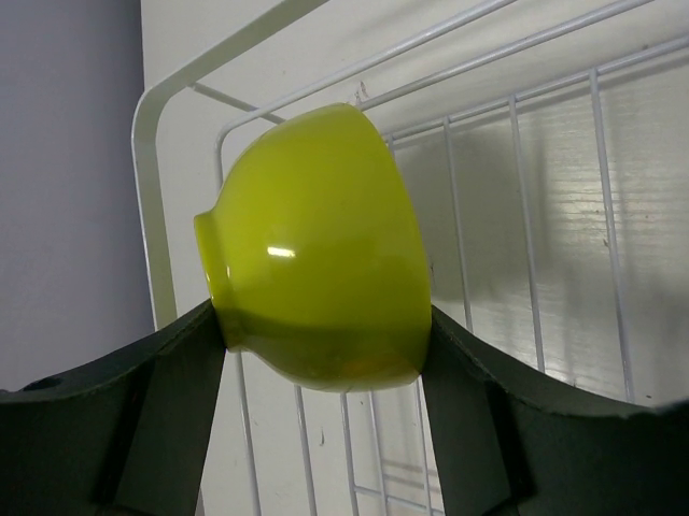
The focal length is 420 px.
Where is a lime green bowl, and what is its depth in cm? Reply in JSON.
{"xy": [309, 239], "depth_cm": 10.9}
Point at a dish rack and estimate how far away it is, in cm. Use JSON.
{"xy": [510, 110], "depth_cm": 19.2}
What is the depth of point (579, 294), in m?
0.182
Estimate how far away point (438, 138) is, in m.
0.217
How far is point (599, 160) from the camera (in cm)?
17.4
